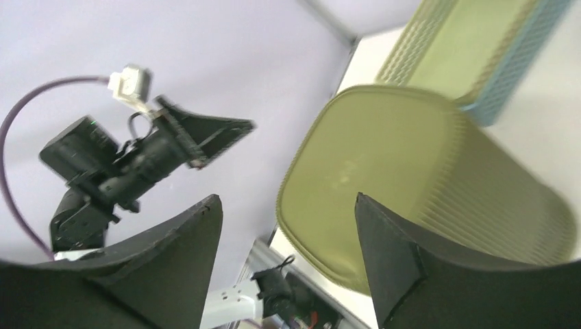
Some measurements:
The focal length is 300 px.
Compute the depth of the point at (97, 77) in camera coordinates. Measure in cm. Roughly 65 cm.
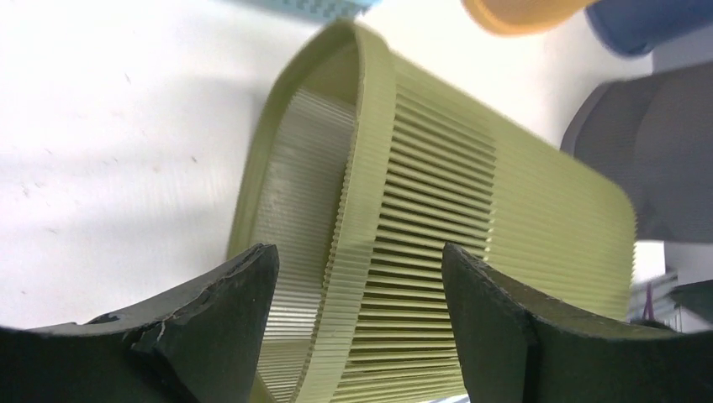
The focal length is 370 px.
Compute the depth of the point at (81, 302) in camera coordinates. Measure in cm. Roughly 32 cm.
